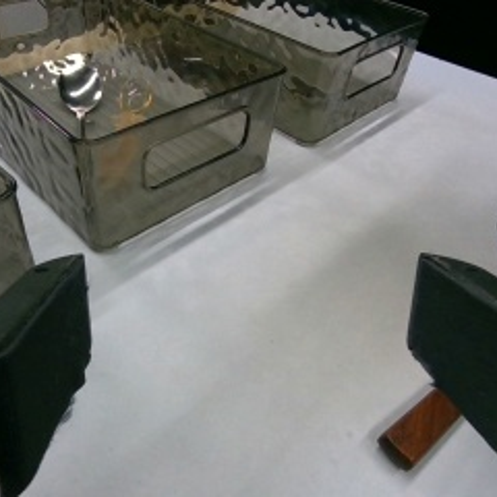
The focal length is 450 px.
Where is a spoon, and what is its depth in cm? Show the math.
Position in the image: (79, 81)
Edges: (65, 101), (103, 80)
Span in the image = √((103 - 65)² + (101 - 80)²) = 43 px
Real span ≈ 3.7 cm
Distance = focal length · real span / span in the image = 450 · 3.7 / 43 = 38.7 cm
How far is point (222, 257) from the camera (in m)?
0.271
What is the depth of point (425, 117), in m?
0.421
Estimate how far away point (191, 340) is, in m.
0.228
